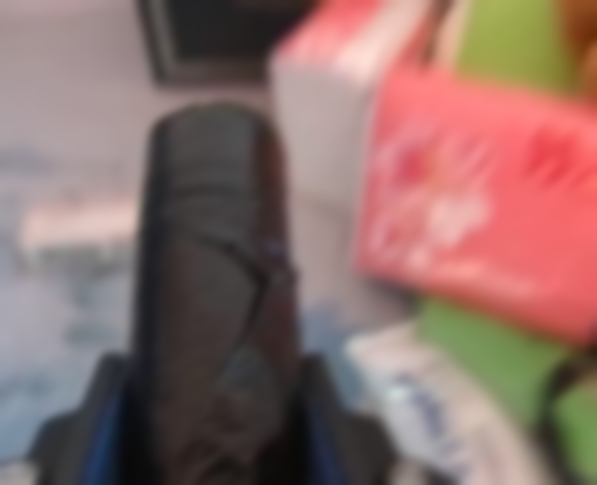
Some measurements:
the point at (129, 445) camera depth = 9.4 centimetres
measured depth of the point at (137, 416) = 9.6 centimetres
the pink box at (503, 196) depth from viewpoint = 19.3 centimetres
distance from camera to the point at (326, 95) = 23.3 centimetres
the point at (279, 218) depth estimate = 12.0 centimetres
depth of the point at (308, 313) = 24.5 centimetres
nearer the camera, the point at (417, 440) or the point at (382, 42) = The point at (417, 440)
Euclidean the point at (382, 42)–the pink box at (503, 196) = 9.4 centimetres
